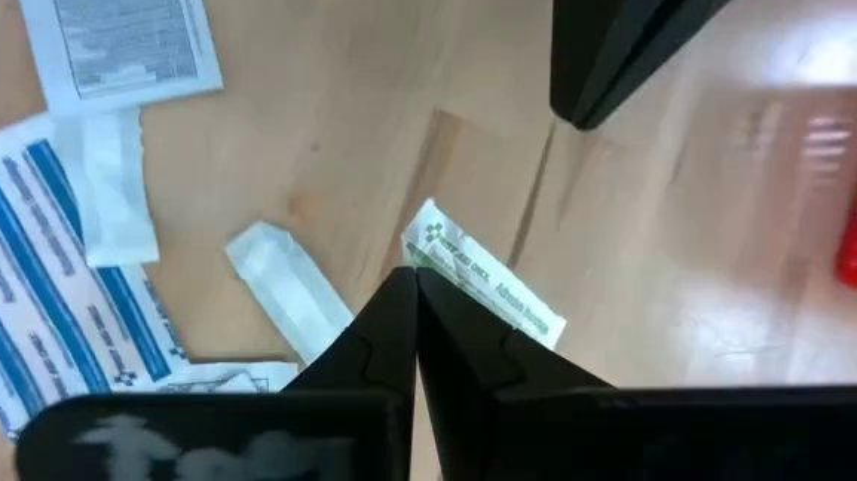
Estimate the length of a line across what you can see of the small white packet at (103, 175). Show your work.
Actual size ≈ 4.5 cm
Edges: (95, 117), (116, 265)
Size in the image = √((116 - 95)² + (265 - 117)²) = 149 px
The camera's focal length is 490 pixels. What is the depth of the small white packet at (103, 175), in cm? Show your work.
Depth = focal length · actual size / size in the image = 490 · 4.5 / 149 = 14.8 cm
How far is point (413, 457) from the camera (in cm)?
17.0
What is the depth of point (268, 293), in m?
0.16
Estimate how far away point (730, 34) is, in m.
0.19
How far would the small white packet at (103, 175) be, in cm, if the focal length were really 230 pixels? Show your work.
Depth = focal length · actual size / size in the image = 230 · 4.5 / 149 = 6.9 cm
